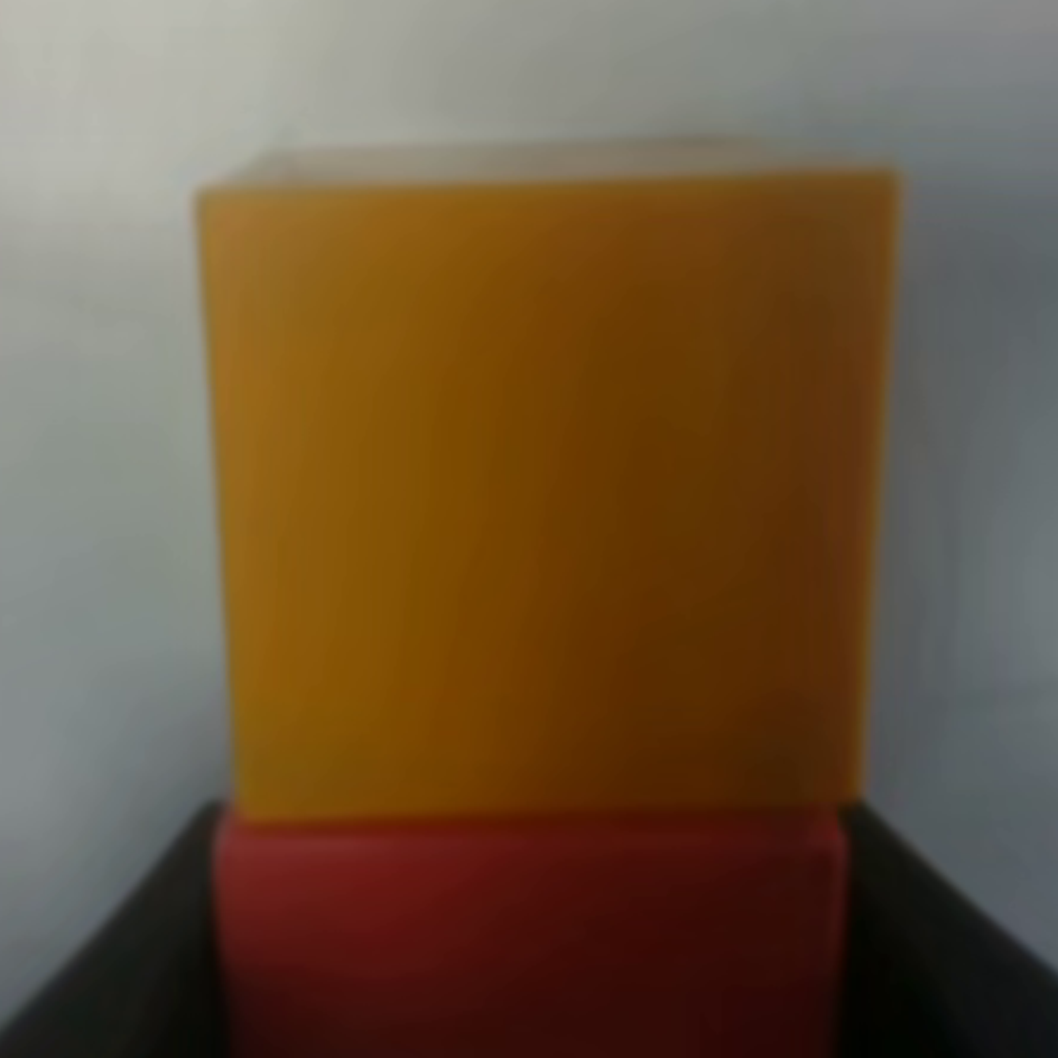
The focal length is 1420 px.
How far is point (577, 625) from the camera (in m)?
0.096
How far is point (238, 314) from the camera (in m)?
0.090
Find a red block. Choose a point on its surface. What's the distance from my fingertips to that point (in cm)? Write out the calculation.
Where the fingertips would meet: pixel (508, 874), depth ≈ 12.0 cm
Red block: pixel (570, 942), depth ≈ 10.0 cm
Forward = object depth - fingertip depth = 10.0 - 12.0 = -2.0 cm
Right of the fingertips ≈ 0.4 cm
Down from the fingertips ≈ 0.0 cm
Distance = √(forward² + right² + down²) = √((-2.0)² + 0.4² + 0.0²) = 2.0 cm
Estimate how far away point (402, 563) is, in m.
0.095
